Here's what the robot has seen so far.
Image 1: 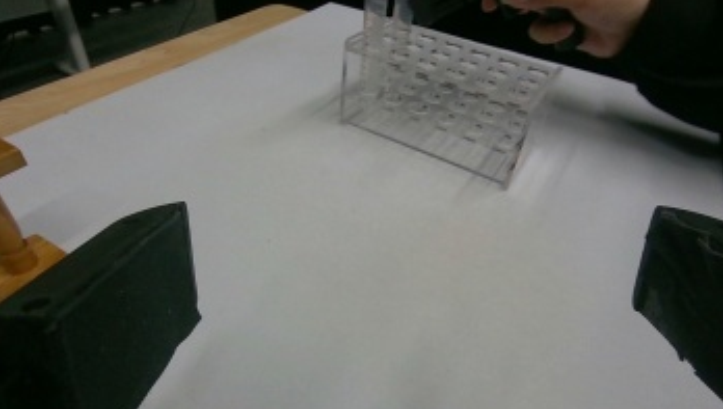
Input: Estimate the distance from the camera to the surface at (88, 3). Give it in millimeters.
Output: Roughly 1989 mm
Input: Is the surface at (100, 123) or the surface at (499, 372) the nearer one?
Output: The surface at (499, 372)
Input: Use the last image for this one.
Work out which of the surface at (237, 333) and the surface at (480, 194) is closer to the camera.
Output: The surface at (237, 333)
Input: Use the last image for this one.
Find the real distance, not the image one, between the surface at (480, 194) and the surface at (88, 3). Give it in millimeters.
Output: Roughly 2278 mm
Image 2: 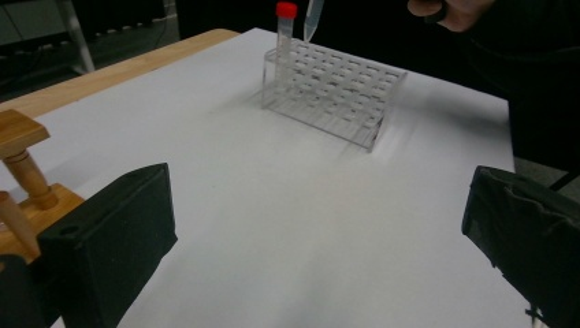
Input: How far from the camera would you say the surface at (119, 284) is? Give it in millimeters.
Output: Roughly 65 mm
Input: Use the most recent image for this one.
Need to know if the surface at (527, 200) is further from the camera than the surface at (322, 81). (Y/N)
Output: N
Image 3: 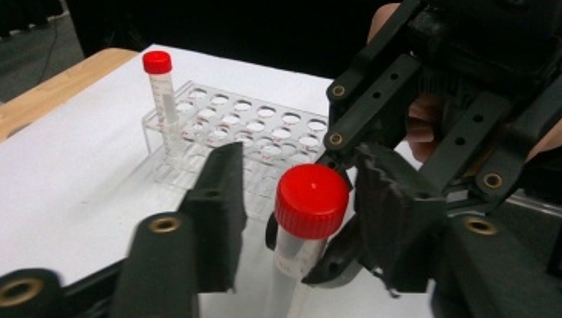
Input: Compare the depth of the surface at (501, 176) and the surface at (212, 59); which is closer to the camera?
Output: The surface at (501, 176)
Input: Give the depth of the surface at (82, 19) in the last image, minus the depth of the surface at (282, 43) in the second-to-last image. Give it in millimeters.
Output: 908 mm
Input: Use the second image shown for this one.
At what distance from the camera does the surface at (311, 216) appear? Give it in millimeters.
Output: Roughly 263 mm
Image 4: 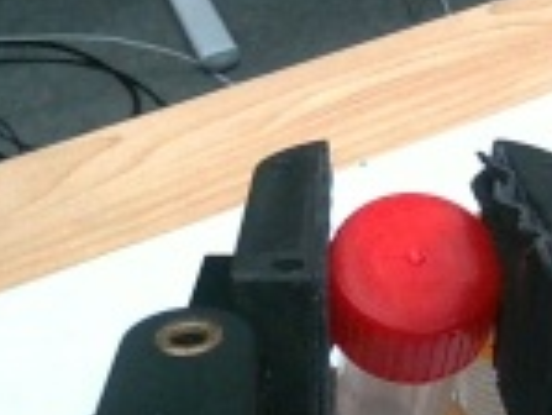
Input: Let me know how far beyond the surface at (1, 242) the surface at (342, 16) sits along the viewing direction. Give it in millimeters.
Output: Roughly 1143 mm
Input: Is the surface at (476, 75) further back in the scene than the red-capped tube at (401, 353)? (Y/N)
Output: Y
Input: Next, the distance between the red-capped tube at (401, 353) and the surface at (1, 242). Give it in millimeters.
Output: Roughly 268 mm
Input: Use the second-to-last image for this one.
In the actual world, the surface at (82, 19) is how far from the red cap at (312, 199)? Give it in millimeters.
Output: Roughly 1488 mm
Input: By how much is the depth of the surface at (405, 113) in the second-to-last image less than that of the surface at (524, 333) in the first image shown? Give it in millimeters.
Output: 90 mm
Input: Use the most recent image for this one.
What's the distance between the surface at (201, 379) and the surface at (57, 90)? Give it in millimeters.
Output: Roughly 1417 mm
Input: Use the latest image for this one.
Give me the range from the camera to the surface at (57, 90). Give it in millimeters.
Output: Roughly 1416 mm
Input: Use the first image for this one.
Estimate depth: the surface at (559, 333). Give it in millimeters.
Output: Roughly 244 mm
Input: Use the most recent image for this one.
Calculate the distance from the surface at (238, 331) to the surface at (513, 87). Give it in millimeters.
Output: Roughly 316 mm
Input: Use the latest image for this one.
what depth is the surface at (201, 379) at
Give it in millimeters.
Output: Roughly 66 mm
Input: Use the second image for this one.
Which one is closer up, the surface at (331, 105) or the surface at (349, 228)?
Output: The surface at (349, 228)
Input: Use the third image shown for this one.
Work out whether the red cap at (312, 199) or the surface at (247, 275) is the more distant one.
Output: The surface at (247, 275)
